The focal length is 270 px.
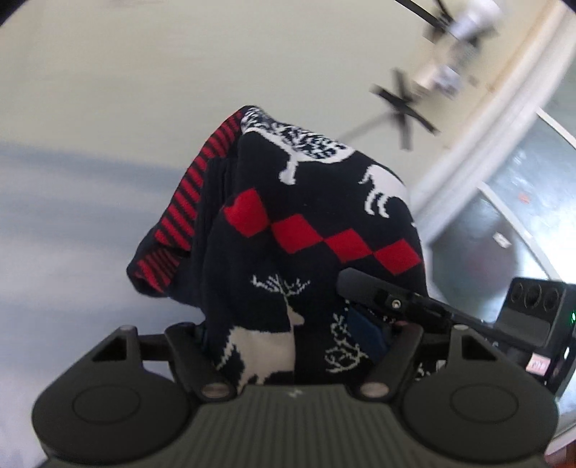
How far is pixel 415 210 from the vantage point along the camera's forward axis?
69.0 cm

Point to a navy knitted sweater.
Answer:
(324,223)

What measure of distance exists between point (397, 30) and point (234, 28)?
26.8 centimetres

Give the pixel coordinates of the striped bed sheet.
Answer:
[54,223]

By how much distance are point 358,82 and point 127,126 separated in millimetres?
361

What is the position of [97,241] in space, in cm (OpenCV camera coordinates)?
(-18.8, -0.5, 20.6)

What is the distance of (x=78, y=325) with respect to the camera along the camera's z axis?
14.8cm

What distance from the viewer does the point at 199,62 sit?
26.7cm

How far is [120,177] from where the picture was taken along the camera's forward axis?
0.933ft

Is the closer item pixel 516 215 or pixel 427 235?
pixel 516 215

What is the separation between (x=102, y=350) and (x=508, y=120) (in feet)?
2.657

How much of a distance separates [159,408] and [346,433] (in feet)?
0.138

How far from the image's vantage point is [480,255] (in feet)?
1.812

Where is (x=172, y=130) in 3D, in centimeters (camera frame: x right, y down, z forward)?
(-17.1, -16.3, 32.5)

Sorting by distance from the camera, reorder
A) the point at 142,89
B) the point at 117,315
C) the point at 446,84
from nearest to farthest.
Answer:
the point at 117,315, the point at 142,89, the point at 446,84

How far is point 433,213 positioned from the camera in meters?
0.662

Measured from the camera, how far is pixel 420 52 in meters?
0.355

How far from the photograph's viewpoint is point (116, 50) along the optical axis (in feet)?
0.660

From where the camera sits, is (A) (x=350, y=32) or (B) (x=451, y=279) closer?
(A) (x=350, y=32)

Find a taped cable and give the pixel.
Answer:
(403, 104)

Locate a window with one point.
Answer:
[504, 223]
